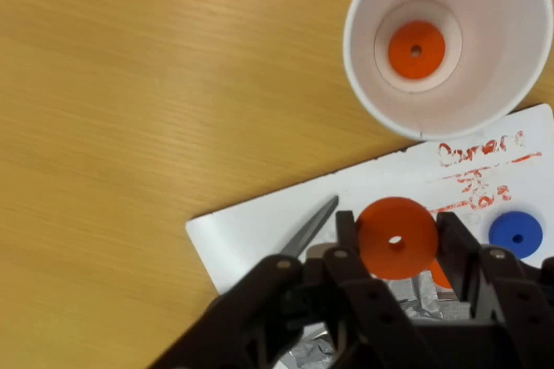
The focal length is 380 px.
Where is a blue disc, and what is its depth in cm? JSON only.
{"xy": [514, 234], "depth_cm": 28.9}
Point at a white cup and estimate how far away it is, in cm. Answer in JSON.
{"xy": [438, 106], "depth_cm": 23.0}
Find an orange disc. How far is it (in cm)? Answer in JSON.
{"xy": [417, 45], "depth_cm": 26.2}
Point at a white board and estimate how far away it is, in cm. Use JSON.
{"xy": [486, 180], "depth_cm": 28.8}
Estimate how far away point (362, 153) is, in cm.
29.8
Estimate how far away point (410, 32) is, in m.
0.258
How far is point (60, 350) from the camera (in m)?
0.394
